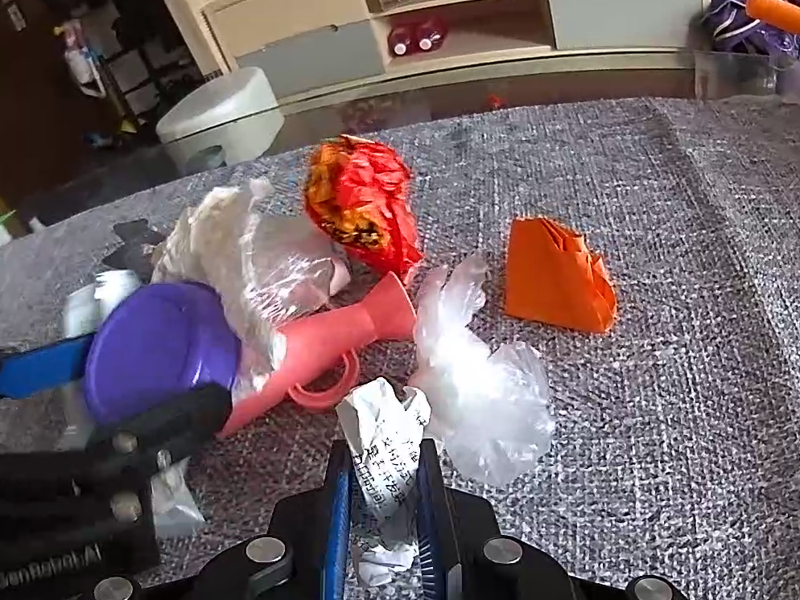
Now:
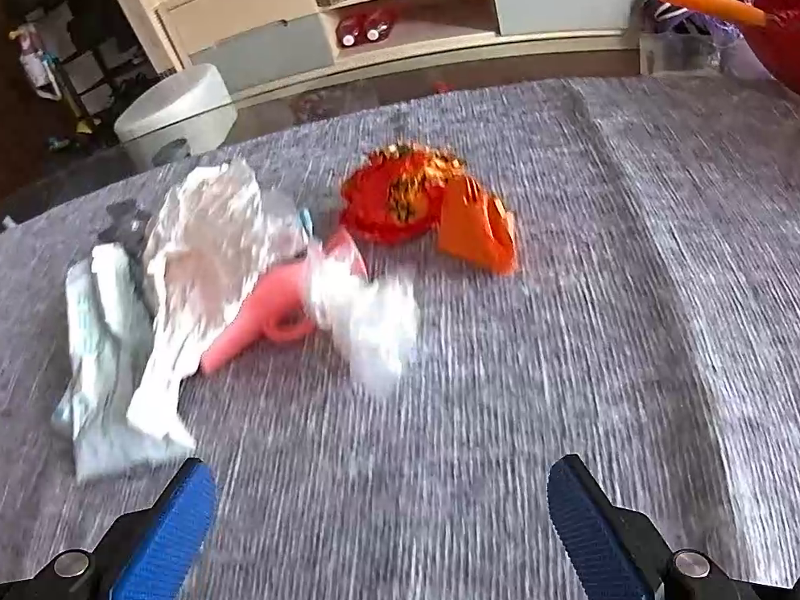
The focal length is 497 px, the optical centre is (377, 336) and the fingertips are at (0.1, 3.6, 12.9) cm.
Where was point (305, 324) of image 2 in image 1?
[339, 389]
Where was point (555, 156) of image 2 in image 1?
[644, 190]
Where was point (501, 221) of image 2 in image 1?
[599, 273]
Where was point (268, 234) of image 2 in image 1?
[295, 274]
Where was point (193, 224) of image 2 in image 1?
[205, 256]
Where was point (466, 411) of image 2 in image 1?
[537, 523]
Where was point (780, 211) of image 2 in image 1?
out of view
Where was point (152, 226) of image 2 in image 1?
[159, 255]
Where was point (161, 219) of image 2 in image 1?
[168, 247]
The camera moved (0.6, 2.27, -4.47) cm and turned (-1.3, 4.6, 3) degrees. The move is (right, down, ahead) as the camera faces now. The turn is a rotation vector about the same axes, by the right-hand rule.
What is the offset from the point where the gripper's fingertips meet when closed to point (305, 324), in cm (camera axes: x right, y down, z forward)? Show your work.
Match in image 1: (339, 389)
Lens distortion: small
Corrected for the turn = (339, 389) rotated by (1.3, -4.6, -3) degrees = (301, 381)
Shift in y = 381 - 324 = 57 px
Pixels from centre = 381 - 336 = 45 px
Depth = (focal length · move down - pixels from centre · move ahead) / shift = (497 · 2.27 - 45 · (-4.47)) / 57 = (1128.19 - (-201.15)) / 57 = 1329.34 / 57 = 23.3 cm
Right of the camera = (x - centre x) · depth / focal length = (305 - 377) · 23.3 / 497 = -3.4 cm
Down from the camera = (y - centre y) · depth / focal length = (324 - 336) · 23.3 / 497 = -0.6 cm
Offset = (right, down, depth) - fingertips = (-3.4, -0.6, 23.3) - (0.1, 3.6, 12.9) = (-3.5, -4.2, 10.4) cm
Is that point where the fingertips would close? no
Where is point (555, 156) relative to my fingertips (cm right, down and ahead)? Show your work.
Match in image 1: (644, 190)
Lens distortion: too large to triangulate
Estimated depth ≈ 27.2 cm
Right of the camera ≈ 10.8 cm
Down from the camera ≈ -10.9 cm
Offset = (right, down, depth) - fingertips = (10.8, -10.9, 27.2) - (0.1, 3.6, 12.9) = (10.7, -14.5, 14.3) cm
Is that point where the fingertips would close? no
